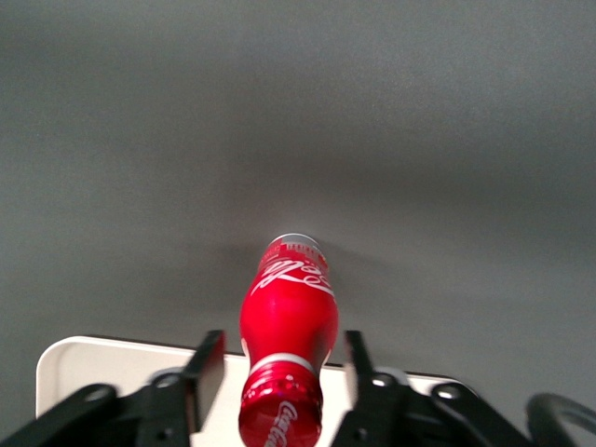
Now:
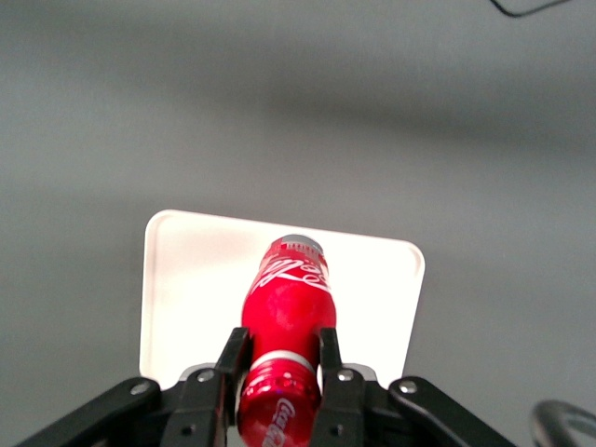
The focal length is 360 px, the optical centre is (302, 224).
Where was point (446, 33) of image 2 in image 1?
[522, 50]
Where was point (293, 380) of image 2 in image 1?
moved
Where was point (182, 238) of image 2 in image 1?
[97, 374]
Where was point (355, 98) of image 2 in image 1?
[372, 155]
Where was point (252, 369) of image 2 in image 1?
moved
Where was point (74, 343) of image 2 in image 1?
out of view
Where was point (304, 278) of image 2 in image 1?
moved
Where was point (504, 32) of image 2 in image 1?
out of view
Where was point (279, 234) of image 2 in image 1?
hidden
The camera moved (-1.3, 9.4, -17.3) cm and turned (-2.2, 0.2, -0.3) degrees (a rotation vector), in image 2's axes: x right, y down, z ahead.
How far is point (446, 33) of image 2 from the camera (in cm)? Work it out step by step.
Match in image 1: (522, 50)
Lens distortion: small
With the camera's turn undone = (522, 50) rotated by (2.2, -0.2, 0.3) degrees = (526, 34)
Disparity in x = 526 - 446 = 80 px
Pixels from centre = 526 - 302 = 224 px
Depth = (focal length * move right - pixels from centre * move ahead) / disparity = (360 * (-1.3) - 224 * (-17.3)) / 80 = (-468 - (-3875.2)) / 80 = 3407.2 / 80 = 42.6 cm
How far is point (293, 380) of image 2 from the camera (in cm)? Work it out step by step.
Match in image 1: it moved, so can't triangulate
Estimated depth: about 11.9 cm
